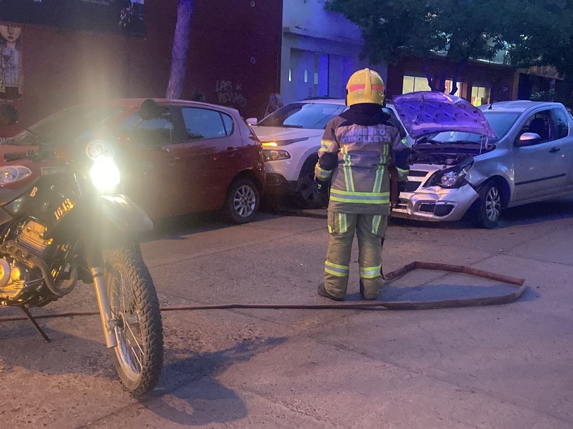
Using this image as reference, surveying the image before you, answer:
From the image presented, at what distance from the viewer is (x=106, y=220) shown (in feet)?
12.5

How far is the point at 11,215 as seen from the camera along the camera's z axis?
4.08m

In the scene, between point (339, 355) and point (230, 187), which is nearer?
point (339, 355)

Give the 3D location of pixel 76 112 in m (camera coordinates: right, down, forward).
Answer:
(-2.54, -1.23, 8.40)

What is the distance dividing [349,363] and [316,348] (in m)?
0.33

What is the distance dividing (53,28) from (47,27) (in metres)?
0.12

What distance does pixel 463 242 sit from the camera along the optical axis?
848cm

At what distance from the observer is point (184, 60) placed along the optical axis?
1351 centimetres

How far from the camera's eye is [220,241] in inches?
323

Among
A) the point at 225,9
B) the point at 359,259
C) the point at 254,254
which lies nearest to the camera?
the point at 359,259

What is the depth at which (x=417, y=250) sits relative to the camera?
7.99m

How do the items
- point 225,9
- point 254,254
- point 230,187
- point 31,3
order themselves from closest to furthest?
point 254,254 → point 230,187 → point 31,3 → point 225,9

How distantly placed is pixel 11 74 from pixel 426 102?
8479 mm

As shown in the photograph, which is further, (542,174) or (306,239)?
(542,174)

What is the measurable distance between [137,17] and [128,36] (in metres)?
0.48

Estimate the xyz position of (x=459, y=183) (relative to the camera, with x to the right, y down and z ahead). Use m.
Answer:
(2.26, -0.40, 8.93)

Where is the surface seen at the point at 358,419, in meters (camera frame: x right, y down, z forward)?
(0.39, 1.09, 3.65)

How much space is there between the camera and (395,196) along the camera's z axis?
19.0 ft

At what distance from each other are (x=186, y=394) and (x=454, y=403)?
4.97 ft

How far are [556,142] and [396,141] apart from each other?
17.9 ft

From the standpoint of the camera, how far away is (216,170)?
8.82 meters

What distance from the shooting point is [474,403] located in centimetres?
386

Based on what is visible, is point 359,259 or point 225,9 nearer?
point 359,259
